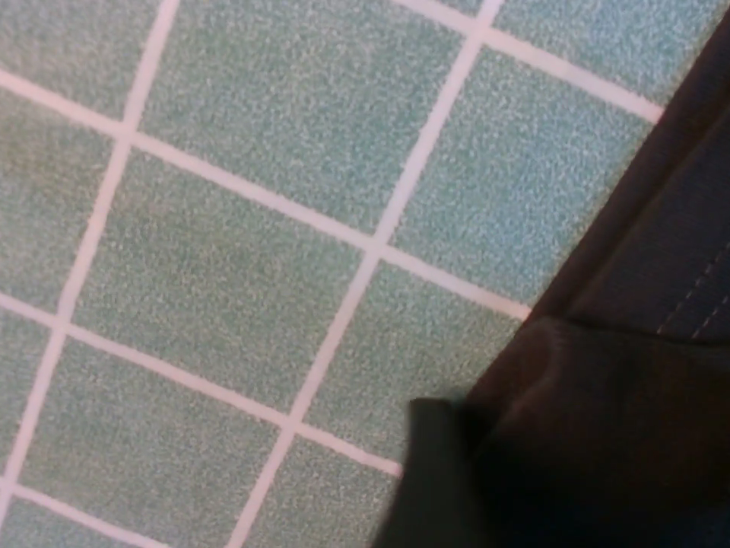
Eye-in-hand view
Compute the norm of the vector from the surface at <27, 346> to the surface at <557, 107>. Give it in m.
Answer:
0.106
If I'm looking through this camera, how far away is the surface at <179, 350>, in m?
Answer:
0.130
How far away from the viewer does the surface at <245, 320> sit, in m?
Answer:
0.127
I'm trying to tell which is farther from the camera, the surface at <291, 112> or the surface at <52, 524>.
Answer:
surface at <52, 524>
How far off is the surface at <355, 368> from whoever took this picture, in m?
Answer:
0.129
Compute the norm of the vector from the surface at <179, 350> to the surface at <245, 320>. Give it in m.
Answer:
0.015
Along the viewing direction, how far away is the surface at <27, 346>, in m?
Answer:
0.131
What's the z-distance of the surface at <557, 107> from the camera, in m?
Answer:
0.114
